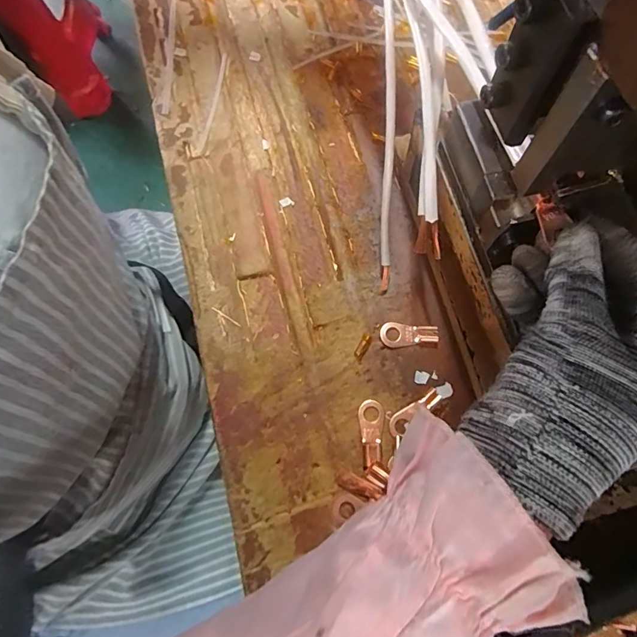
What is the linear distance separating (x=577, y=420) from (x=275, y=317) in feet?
0.722

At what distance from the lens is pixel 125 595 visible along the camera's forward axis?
405 millimetres

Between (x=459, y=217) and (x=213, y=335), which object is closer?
(x=459, y=217)

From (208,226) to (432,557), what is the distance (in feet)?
0.899

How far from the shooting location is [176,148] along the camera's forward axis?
1.178ft

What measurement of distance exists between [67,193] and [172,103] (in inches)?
7.39

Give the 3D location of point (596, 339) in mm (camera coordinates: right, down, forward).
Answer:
(100, 8, 144)

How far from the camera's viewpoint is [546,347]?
0.150 meters

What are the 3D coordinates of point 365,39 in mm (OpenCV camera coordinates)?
(45, -269, 382)

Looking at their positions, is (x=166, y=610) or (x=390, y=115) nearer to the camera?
(x=390, y=115)

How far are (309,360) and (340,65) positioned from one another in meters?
0.274

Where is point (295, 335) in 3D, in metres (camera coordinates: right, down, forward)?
(-0.015, 0.010, 0.316)

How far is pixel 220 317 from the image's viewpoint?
1.055ft

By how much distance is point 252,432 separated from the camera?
0.984ft

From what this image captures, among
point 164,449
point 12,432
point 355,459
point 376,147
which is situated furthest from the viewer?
point 164,449

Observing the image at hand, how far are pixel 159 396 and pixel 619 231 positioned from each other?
1.133ft

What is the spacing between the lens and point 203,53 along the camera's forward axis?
38.6cm

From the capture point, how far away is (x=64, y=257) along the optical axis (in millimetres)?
228

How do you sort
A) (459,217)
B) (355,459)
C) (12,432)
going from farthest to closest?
(355,459) > (459,217) > (12,432)

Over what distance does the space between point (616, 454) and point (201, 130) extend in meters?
0.366

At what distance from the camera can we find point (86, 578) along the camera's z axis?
379 mm

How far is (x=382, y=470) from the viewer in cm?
27.7

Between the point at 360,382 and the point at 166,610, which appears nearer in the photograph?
the point at 360,382
